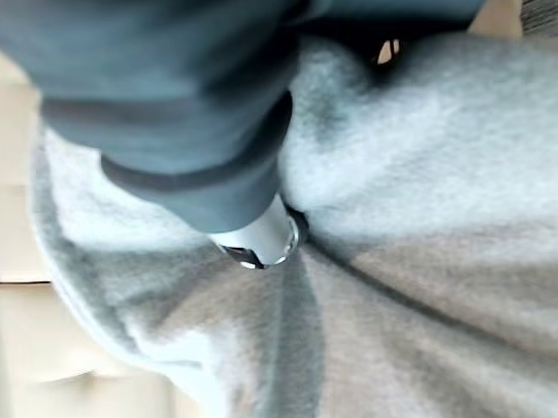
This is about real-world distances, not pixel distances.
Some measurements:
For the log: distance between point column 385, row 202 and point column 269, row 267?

41 millimetres

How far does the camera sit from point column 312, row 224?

107 millimetres

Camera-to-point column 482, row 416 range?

92 millimetres

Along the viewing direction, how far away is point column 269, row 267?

104 millimetres

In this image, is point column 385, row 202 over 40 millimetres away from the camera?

yes

